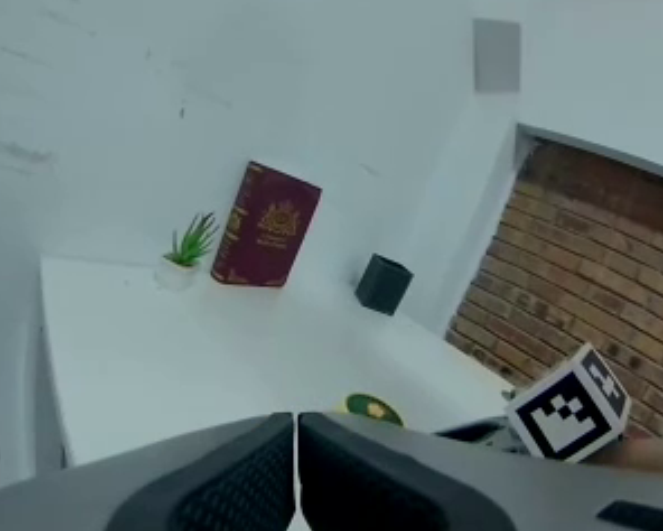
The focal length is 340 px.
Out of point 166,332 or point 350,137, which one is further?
point 350,137

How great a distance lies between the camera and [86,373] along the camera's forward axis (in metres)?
0.258

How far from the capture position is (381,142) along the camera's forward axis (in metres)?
0.773

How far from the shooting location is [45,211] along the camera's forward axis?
35.8 centimetres

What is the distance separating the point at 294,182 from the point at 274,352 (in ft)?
1.005

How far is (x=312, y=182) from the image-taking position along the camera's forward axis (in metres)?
0.677

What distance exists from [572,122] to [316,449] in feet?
3.793

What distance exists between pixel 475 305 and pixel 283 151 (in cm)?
89.2

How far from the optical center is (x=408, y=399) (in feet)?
1.589

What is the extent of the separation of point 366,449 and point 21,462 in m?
0.777

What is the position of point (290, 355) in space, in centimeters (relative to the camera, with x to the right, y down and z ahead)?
(-5.7, 12.7, 46.8)

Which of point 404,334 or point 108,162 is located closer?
point 108,162

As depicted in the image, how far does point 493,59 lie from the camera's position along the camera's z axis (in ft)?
2.918

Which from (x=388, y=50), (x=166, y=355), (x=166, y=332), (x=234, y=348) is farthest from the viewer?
(x=388, y=50)

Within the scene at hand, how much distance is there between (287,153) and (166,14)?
1.023ft

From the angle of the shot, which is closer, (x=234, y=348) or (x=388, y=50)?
(x=234, y=348)

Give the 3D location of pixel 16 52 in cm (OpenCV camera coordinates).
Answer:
(-36.1, -24.9, 25.1)

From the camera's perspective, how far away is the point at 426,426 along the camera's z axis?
0.435 meters

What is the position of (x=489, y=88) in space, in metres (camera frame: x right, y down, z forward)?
(0.514, -0.554, 0.965)

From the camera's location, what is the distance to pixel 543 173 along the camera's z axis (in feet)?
3.436

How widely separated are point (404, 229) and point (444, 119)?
1.130ft

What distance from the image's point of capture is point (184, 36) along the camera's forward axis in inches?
15.26

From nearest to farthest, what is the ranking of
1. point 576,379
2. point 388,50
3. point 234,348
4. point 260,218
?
point 576,379 → point 234,348 → point 260,218 → point 388,50
